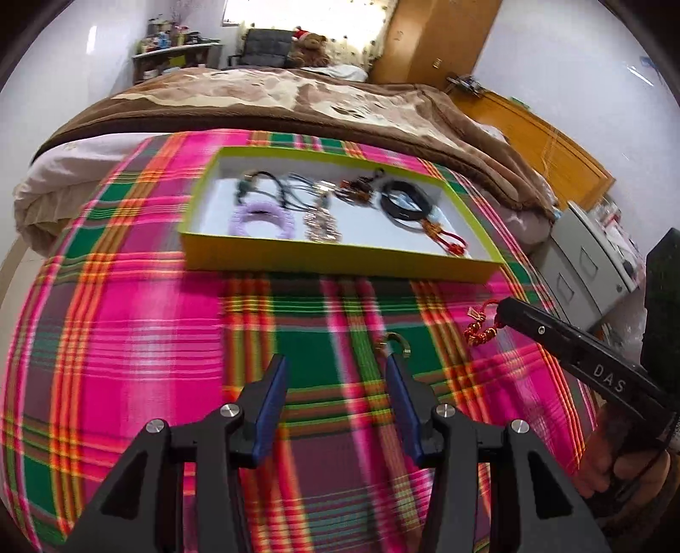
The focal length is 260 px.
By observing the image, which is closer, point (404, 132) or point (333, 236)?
point (333, 236)

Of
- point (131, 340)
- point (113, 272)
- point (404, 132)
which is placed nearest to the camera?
point (131, 340)

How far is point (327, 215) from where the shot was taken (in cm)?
22.9

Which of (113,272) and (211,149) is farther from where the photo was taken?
(211,149)

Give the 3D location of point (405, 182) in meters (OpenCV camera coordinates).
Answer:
(0.081, -0.129, 0.279)

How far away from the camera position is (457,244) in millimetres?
248

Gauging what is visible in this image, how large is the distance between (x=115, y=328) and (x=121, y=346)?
0.014m

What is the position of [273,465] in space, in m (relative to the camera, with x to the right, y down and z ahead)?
(-0.031, 0.087, 0.109)

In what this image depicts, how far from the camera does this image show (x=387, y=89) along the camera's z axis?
139.6 cm

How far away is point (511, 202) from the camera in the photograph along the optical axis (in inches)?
24.79

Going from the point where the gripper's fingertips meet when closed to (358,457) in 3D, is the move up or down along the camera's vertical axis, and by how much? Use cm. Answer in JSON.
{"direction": "down", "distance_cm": 5.4}

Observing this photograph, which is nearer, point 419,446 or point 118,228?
point 419,446

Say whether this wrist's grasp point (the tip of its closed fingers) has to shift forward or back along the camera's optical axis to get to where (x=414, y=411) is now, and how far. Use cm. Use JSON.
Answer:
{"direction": "back", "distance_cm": 5.2}

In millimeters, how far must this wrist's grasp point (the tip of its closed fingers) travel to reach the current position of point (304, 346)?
31

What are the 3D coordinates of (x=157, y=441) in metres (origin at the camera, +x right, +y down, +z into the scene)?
(-0.055, 0.046, 0.057)

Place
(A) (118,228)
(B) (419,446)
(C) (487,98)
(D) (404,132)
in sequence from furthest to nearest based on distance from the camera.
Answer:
(C) (487,98) > (D) (404,132) > (A) (118,228) > (B) (419,446)

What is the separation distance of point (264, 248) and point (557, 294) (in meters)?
1.019

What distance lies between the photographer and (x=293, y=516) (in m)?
0.093

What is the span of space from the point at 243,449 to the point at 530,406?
0.740 ft

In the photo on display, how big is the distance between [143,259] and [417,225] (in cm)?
26.2

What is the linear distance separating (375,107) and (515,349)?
1.163 m

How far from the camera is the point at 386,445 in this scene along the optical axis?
129 millimetres

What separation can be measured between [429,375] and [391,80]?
227.1 centimetres

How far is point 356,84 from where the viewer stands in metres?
1.359

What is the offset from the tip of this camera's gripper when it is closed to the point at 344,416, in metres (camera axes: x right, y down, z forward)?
(0.005, 0.034, 0.004)

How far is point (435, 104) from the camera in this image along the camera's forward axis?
1.196m

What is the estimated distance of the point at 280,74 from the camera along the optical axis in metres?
1.109
